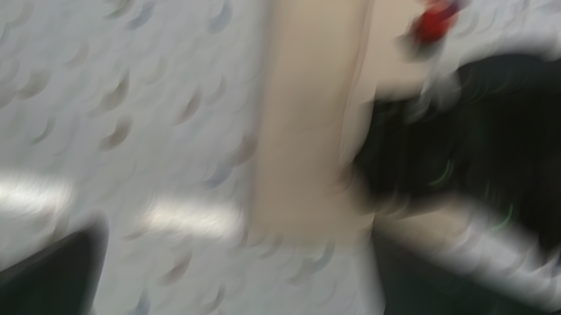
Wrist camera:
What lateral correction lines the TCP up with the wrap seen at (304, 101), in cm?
5.9 cm right
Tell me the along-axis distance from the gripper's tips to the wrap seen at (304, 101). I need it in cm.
28.7 cm
